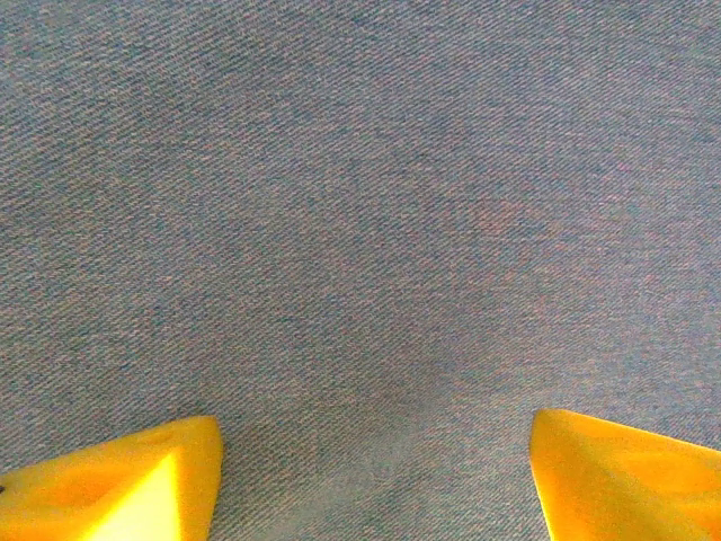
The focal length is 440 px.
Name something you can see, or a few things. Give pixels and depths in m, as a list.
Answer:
- trousers (361,225): 0.108 m

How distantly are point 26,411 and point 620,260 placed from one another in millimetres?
152

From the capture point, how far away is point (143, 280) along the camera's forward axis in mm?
98

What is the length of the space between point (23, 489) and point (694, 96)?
0.603ft

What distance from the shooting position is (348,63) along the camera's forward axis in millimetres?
107

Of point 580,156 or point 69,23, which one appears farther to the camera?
point 580,156

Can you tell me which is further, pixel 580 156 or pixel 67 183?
pixel 580 156

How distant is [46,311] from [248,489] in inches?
2.32

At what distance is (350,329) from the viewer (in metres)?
0.108

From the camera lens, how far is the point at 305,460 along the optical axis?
10.6 cm

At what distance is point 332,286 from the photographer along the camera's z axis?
4.21 inches

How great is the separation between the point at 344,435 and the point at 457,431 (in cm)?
3.1

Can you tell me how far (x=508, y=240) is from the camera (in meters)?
0.117

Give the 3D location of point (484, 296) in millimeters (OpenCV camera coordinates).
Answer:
(31, 7, 116)

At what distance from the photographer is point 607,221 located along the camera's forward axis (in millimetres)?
125

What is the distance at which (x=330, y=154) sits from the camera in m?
0.106

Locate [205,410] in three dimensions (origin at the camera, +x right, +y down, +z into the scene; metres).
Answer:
(-0.037, 0.032, 0.100)
